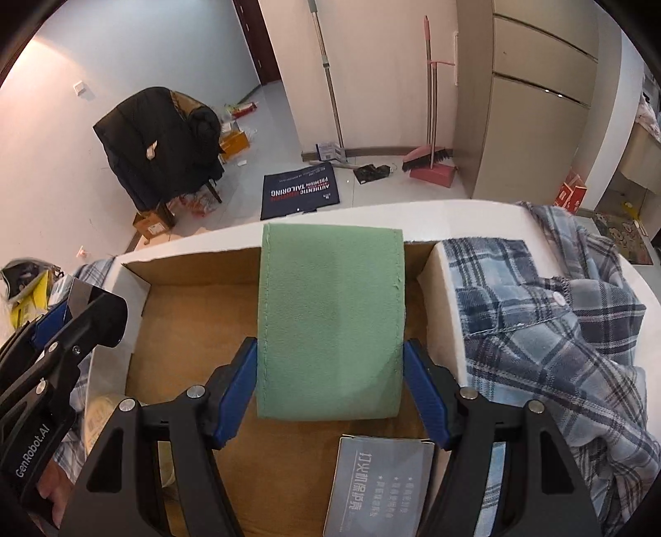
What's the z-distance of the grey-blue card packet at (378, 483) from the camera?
8.8 cm

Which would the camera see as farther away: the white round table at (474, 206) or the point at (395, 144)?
the point at (395, 144)

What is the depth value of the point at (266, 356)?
10.7 cm

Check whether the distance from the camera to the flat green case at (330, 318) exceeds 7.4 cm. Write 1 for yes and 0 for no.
1

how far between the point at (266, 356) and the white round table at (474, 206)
20.8 cm

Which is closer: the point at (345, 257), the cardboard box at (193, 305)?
the point at (345, 257)

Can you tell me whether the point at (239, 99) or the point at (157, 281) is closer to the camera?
the point at (157, 281)

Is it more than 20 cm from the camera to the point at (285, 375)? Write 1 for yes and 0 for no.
0

